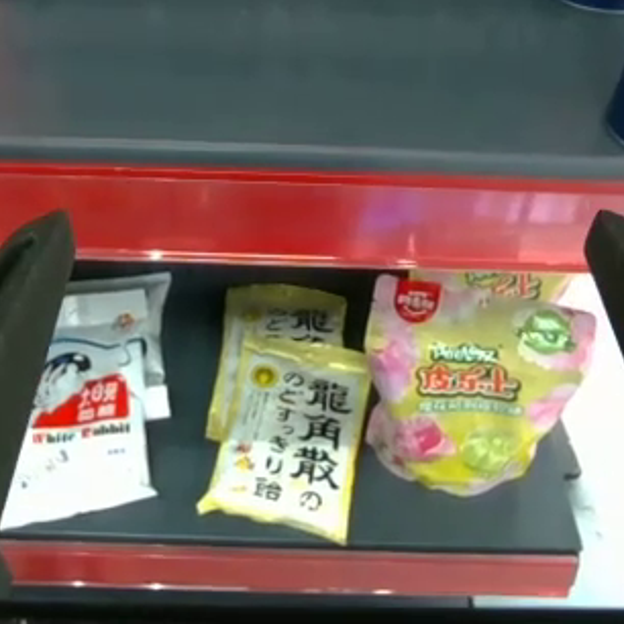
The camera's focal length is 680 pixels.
need width of the pink-green packet at (472, 380)
Answer in cm.
Answer: 16.3 cm wide.
Which one's nearer, the white packet at (92, 398) or the pink-green packet at (472, 380)?
Answer: the pink-green packet
How far is the white packet at (92, 398) located from the yellow packet at (288, 408) in cm?
Answer: Just about 18.4 cm.
